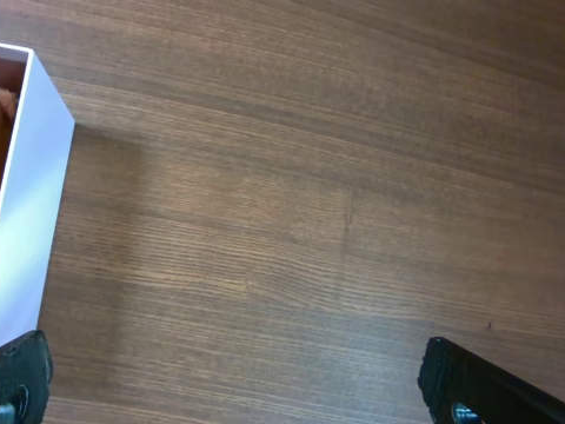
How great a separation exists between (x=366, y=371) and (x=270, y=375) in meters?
0.077

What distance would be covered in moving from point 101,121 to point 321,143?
0.606ft

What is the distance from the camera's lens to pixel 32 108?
20.2 cm

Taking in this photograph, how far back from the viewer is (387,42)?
1.259ft

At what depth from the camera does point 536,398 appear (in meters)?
0.068

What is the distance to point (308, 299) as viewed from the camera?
0.303 metres

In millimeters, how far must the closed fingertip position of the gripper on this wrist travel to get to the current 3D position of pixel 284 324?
206

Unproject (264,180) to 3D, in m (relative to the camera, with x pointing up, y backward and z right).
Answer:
(0.026, -0.316, -0.016)

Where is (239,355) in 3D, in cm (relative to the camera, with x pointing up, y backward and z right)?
(-10.6, -28.0, -3.2)

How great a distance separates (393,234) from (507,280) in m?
0.113

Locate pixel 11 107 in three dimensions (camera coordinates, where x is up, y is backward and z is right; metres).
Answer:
(0.062, -0.209, -0.161)

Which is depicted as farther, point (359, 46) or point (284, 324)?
point (359, 46)

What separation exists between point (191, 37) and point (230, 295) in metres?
0.226

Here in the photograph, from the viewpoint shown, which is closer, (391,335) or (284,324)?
(284,324)

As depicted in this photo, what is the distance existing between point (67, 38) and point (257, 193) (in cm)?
20.6

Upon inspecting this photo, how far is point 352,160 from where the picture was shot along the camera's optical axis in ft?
1.124

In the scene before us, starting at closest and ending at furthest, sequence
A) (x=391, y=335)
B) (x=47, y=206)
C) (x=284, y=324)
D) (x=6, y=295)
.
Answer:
1. (x=6, y=295)
2. (x=47, y=206)
3. (x=284, y=324)
4. (x=391, y=335)

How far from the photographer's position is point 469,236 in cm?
35.6

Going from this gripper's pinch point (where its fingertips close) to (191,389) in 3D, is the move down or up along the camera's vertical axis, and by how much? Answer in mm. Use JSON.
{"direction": "down", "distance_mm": 91}

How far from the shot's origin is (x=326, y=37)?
1.203 ft

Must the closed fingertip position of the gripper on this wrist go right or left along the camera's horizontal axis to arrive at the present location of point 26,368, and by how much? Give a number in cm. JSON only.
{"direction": "left", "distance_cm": 4.6}

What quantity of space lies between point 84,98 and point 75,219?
3.95 inches

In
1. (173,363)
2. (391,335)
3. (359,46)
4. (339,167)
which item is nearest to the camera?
(173,363)

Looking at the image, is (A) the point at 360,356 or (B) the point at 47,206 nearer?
(B) the point at 47,206

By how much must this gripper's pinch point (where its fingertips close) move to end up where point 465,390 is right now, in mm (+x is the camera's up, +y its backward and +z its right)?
(-2, 13, 47)

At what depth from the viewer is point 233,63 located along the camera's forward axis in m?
0.335

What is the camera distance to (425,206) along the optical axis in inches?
13.81
